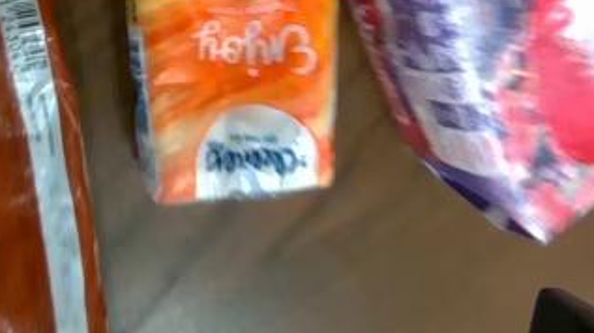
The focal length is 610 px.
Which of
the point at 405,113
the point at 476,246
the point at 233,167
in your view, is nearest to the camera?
the point at 233,167

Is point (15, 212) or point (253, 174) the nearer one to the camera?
point (15, 212)

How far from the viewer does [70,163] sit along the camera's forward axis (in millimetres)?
154

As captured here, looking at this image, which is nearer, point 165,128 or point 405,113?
point 165,128

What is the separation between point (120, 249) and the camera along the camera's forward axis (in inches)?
7.37

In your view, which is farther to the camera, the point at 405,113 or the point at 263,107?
the point at 405,113

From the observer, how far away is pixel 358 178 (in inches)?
8.46

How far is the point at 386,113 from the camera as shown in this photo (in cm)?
21.1

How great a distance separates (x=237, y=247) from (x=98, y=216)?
48mm

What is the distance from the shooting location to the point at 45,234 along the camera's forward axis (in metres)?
0.152

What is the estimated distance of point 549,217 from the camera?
0.182m

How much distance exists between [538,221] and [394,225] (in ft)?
0.189

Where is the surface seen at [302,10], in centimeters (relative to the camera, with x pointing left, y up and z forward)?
(-0.1, 3.9, 15.1)

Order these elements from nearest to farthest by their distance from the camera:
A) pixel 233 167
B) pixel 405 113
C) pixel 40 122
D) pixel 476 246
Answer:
1. pixel 40 122
2. pixel 233 167
3. pixel 405 113
4. pixel 476 246

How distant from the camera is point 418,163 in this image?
8.81 inches

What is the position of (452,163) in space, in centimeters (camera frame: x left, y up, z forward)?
(-4.5, 0.1, 18.4)

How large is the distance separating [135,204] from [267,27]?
2.83 inches

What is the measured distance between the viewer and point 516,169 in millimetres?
172

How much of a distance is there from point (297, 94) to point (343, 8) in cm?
4.8

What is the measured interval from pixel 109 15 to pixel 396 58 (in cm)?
8.1

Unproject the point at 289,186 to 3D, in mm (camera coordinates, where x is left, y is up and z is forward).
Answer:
(2, -5, 171)

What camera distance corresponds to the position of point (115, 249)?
186 mm
